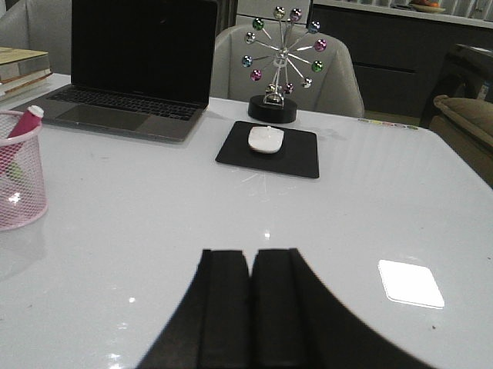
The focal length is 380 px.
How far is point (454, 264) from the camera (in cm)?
43.2
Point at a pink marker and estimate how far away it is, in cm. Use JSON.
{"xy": [24, 122], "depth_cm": 37.7}
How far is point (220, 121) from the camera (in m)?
0.762
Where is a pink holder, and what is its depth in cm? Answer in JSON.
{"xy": [19, 176], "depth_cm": 37.6}
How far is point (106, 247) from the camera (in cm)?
38.7
